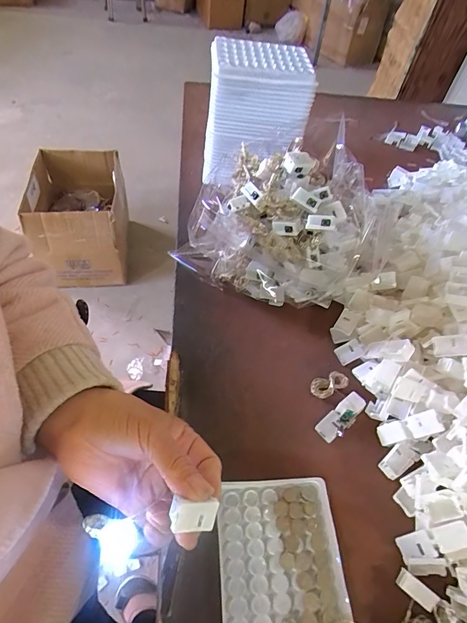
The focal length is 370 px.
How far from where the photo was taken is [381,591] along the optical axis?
11.21 inches

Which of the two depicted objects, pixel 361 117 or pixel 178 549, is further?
pixel 361 117

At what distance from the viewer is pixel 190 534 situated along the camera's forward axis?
22.4cm

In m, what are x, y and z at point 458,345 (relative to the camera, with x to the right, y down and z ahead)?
(0.208, 0.031, 0.344)

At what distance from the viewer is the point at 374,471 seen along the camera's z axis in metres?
0.34

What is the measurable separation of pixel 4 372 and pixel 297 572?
25.4cm

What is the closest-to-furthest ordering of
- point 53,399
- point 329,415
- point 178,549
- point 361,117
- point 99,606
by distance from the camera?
point 53,399 → point 178,549 → point 329,415 → point 99,606 → point 361,117

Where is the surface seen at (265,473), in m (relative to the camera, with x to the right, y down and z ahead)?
(0.027, 0.138, 0.319)

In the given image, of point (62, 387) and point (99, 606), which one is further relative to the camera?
point (99, 606)

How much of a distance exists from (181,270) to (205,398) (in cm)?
16.7

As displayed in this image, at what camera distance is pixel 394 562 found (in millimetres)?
295

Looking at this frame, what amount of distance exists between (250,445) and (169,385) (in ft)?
0.32

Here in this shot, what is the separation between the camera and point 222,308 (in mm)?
433

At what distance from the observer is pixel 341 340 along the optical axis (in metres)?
0.42

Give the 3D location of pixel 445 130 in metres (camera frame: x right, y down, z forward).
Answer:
(0.421, -0.358, 0.738)

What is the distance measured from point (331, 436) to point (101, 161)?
4.217 feet

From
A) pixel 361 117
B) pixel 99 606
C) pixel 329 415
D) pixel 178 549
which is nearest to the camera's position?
pixel 178 549

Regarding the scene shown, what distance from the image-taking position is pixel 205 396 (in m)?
0.37

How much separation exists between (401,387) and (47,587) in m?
0.35

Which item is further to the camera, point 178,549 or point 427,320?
point 427,320

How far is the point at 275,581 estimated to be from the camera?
10.92 inches

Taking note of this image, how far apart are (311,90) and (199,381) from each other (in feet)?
1.25

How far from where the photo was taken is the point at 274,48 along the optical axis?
1.618ft
